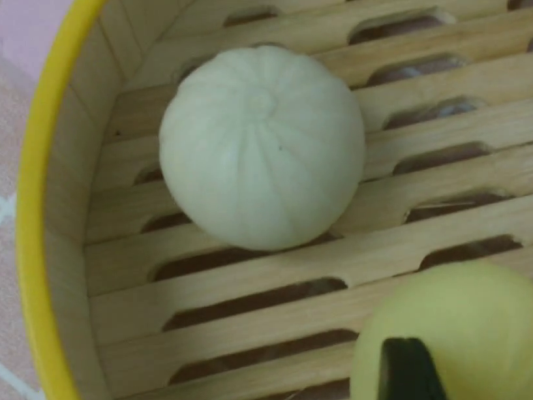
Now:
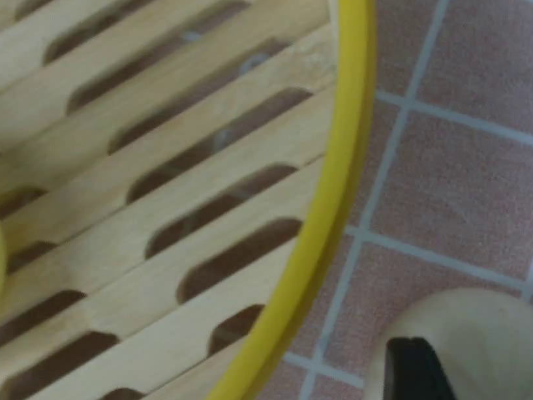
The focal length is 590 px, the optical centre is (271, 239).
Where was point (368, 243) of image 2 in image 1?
out of view
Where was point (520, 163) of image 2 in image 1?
out of view
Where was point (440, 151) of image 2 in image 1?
out of view
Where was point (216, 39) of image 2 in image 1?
out of view
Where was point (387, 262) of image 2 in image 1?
out of view
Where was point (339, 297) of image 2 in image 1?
out of view
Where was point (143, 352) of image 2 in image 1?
out of view
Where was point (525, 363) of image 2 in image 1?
out of view
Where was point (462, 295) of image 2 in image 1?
out of view
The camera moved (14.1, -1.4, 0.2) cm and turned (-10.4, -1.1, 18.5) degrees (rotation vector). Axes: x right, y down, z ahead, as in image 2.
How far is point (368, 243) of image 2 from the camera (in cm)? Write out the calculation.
In image 1: out of view, so can't triangulate
Estimated depth ~ 17.3 cm
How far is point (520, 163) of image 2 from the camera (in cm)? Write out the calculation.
In image 1: out of view, so can't triangulate
Estimated depth ~ 16.8 cm
